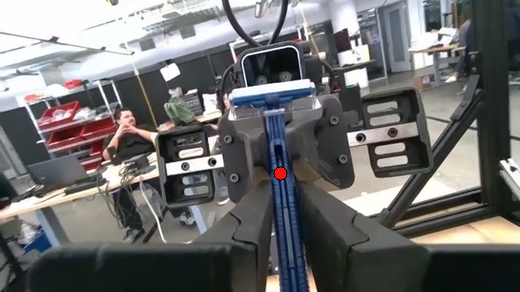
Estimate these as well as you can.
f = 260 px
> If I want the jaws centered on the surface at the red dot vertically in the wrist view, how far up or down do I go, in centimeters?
Viewed through the wrist-mounted camera, the surface at the red dot is displaced vertically from the gripper's boresight by 1.1 centimeters up.
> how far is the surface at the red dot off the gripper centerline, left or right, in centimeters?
The side-to-side move that centers the gripper on the surface at the red dot is 0.3 centimeters left.
